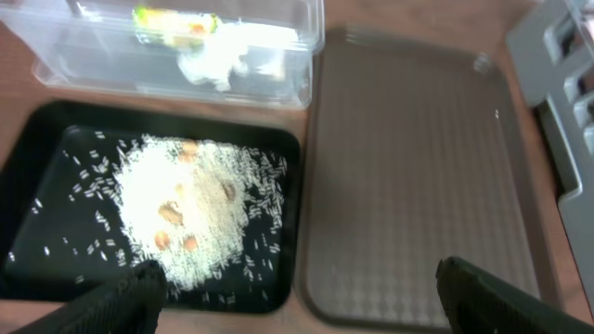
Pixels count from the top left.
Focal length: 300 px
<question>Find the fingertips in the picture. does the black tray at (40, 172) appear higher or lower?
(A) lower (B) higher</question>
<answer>B</answer>
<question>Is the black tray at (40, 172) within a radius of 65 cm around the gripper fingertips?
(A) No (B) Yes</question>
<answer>B</answer>
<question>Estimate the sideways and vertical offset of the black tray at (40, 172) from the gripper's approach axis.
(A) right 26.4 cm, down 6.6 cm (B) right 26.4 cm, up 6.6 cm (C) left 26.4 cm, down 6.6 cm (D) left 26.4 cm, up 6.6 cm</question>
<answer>C</answer>
